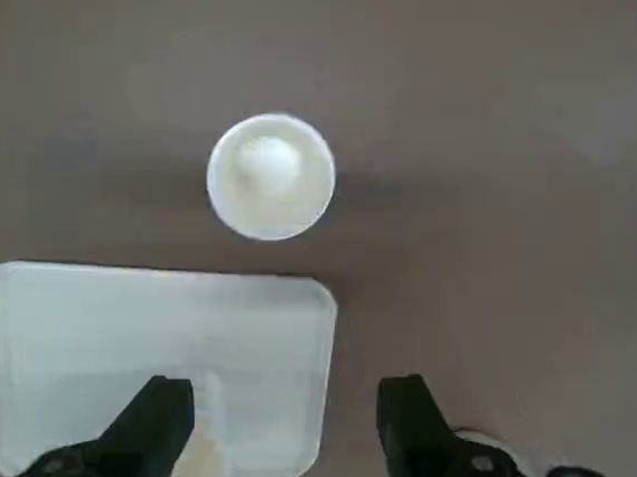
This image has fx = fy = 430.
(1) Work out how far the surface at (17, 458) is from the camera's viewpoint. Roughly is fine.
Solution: approx. 40 cm
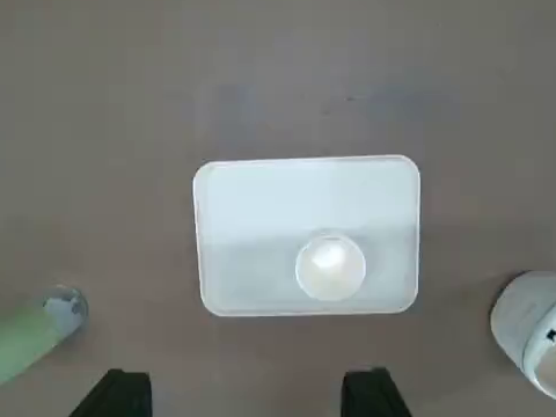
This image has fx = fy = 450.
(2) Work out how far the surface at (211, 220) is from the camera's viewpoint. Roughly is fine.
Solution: approx. 62 cm
